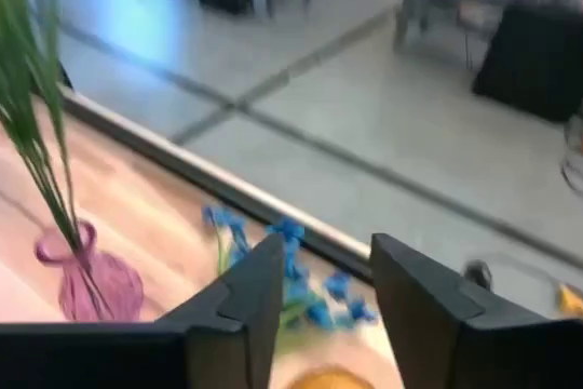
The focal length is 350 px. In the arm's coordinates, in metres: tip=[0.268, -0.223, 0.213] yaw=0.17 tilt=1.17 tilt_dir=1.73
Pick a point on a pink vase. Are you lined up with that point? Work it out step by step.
Pink vase: pixel (102, 290)
Going straight down, the gripper lands: below the picture
Gap right in the picture ≈ -0.158 m
Gap up in the picture ≈ 0.073 m
Picture right, in the arm's axes = (cos(yaw), sin(yaw)) = (cos(0.17), sin(0.17)) = (0.986, 0.169)
Picture up, in the arm's axes = (-sin(yaw), cos(yaw)) = (-0.169, 0.986)
Move = gap right × picture right + gap up × picture up = -0.158 × (0.986, 0.169) + 0.073 × (-0.169, 0.986) = (-0.168, 0.045) m
New position = tip + move = (0.268, -0.223) + (-0.168, 0.045) = (0.100, -0.178) m
Distance to move = √((-0.168)² + 0.045²) = 0.174 m
Lined up (within 0.02 m)? 0.174 ≥ 0.02, so no
